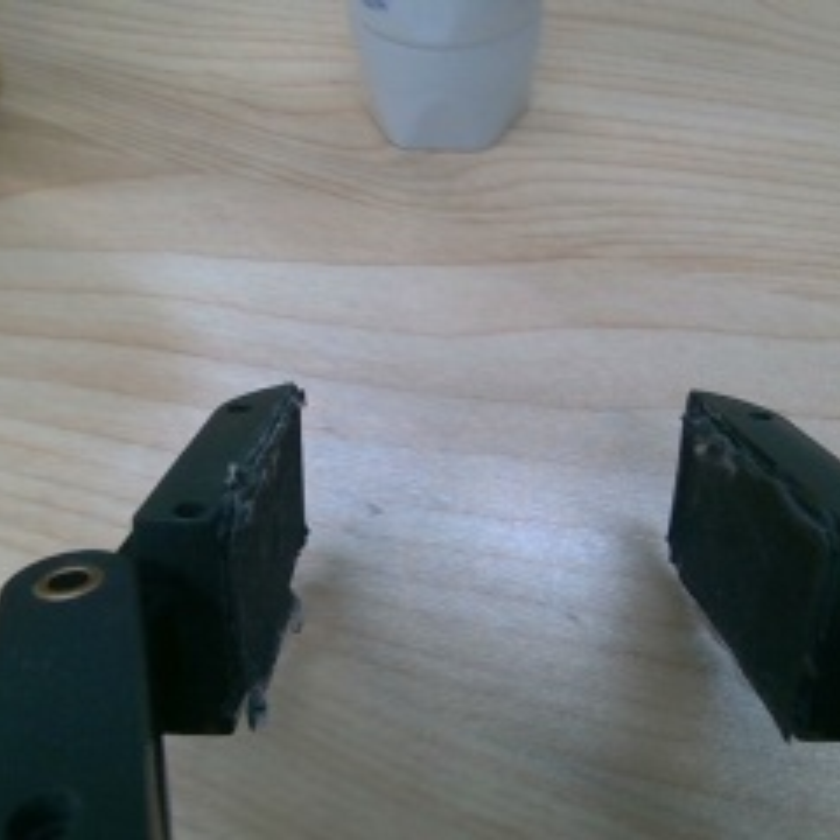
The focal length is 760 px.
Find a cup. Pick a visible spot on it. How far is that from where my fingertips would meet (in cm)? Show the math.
Where the fingertips would meet: pixel (489, 464), depth ≈ 11.2 cm
Cup: pixel (449, 50), depth ≈ 13.7 cm
Ahead = object depth - fingertip depth = 13.7 - 11.2 = 2.5 cm
Right of the fingertips ≈ -0.5 cm
Down from the fingertips ≈ -7.3 cm
Straight-line distance = √(ahead² + right² + down²) = √(2.5² + (-0.5)² + (-7.3)²) = 7.7 cm
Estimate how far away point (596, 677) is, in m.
0.105
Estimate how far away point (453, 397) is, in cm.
12.9
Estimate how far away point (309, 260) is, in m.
0.144
